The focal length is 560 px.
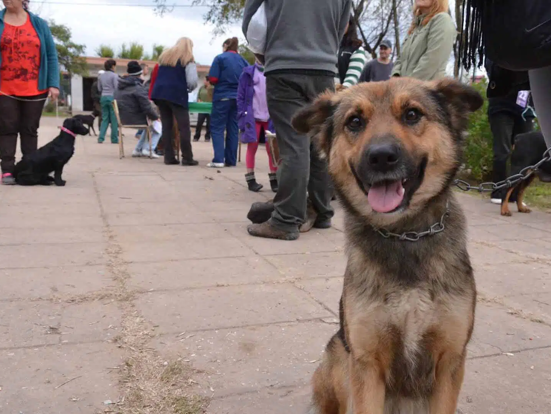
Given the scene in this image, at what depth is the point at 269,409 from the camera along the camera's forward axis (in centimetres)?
247

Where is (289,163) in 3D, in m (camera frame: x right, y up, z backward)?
(0.14, 0.41, -5.39)

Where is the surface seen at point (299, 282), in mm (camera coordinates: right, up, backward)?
(177, -562, -4200)

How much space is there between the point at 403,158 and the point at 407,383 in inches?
36.3

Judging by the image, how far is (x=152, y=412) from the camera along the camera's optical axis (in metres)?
2.40

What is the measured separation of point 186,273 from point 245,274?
46cm

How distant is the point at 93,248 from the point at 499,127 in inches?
216

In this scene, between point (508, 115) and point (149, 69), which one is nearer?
point (508, 115)

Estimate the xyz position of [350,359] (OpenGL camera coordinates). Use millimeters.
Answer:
(299, -607, -2231)

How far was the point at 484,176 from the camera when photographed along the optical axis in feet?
31.2

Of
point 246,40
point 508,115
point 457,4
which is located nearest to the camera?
point 246,40

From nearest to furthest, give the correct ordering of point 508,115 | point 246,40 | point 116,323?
point 116,323 → point 246,40 → point 508,115

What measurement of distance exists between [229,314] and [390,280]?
156 centimetres

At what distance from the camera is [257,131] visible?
8.71 m

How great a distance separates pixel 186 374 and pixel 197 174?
787 cm

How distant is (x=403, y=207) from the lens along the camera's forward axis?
2401 mm

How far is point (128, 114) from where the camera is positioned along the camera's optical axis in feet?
43.6

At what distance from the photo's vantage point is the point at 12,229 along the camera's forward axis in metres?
5.69

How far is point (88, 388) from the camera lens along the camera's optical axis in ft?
8.59

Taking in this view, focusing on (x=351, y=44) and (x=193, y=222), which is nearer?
(x=193, y=222)

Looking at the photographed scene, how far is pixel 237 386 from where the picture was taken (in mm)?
2651

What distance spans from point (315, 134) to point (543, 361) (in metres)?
1.70

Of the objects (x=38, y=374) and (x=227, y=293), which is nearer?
(x=38, y=374)
